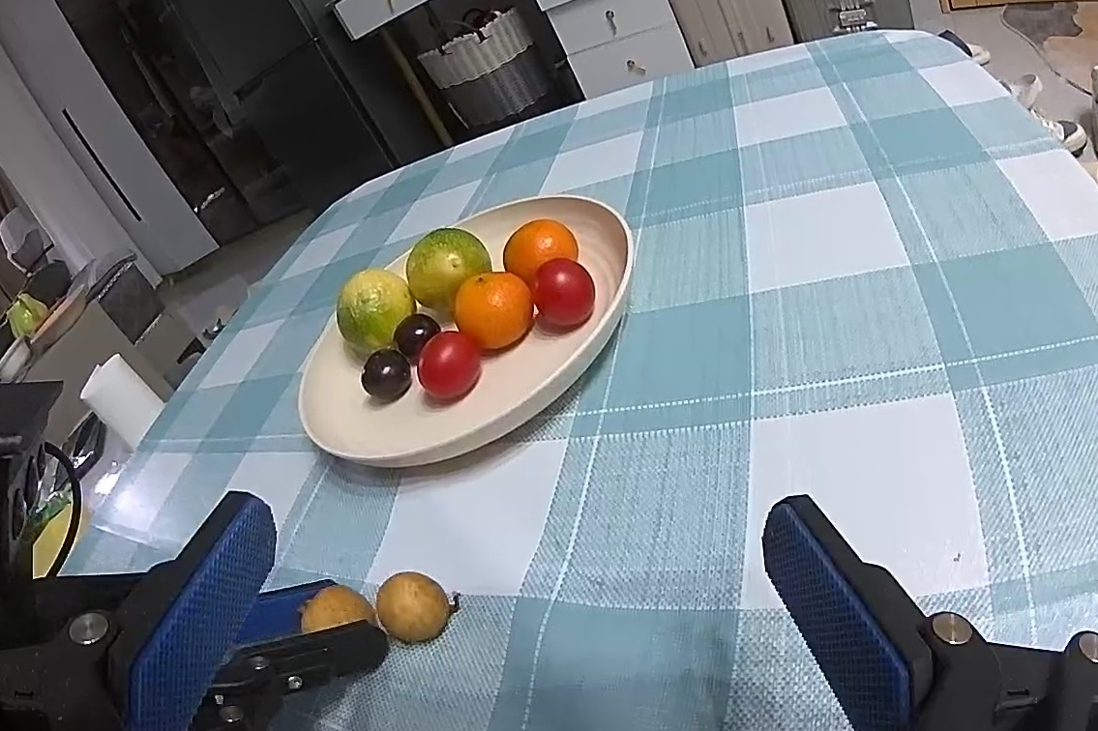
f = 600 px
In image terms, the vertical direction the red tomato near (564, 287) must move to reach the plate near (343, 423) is down.
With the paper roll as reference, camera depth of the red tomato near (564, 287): closer.
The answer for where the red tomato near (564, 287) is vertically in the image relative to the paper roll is up.
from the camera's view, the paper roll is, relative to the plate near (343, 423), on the left.
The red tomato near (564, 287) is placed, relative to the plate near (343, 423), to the right in this shot.
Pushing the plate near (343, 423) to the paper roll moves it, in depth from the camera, farther
